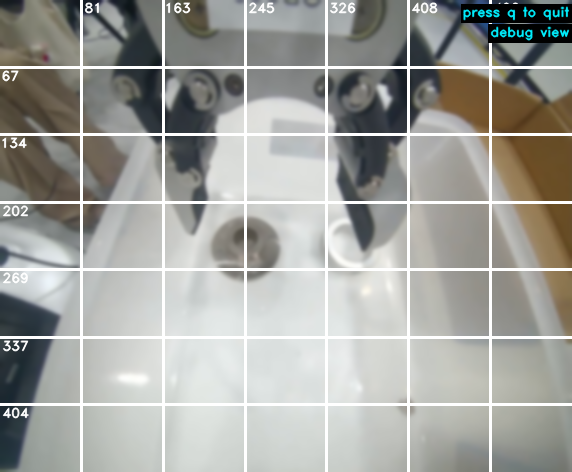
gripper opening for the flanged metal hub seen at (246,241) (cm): 6
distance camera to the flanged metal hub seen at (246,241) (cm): 18
